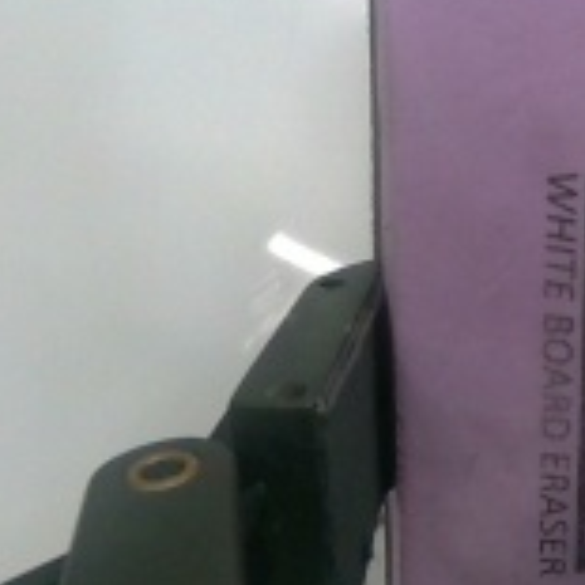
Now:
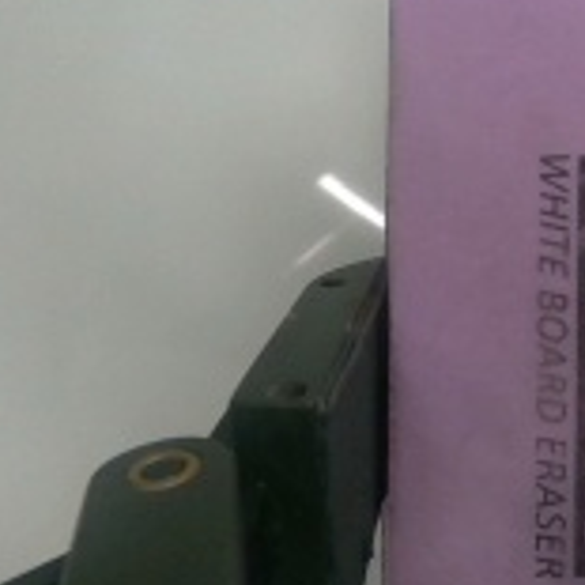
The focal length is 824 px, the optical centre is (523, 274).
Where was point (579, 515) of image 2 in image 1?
moved
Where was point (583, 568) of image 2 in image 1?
moved
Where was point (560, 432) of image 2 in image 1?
moved
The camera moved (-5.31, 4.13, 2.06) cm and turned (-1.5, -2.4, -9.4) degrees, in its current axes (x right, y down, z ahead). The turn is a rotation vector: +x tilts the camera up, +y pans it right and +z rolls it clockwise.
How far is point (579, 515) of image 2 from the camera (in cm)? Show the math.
Same point in image 1: it moved, so can't triangulate
Estimated depth: about 8.8 cm
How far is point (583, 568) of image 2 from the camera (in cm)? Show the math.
Same point in image 1: it moved, so can't triangulate
Estimated depth: about 8.8 cm
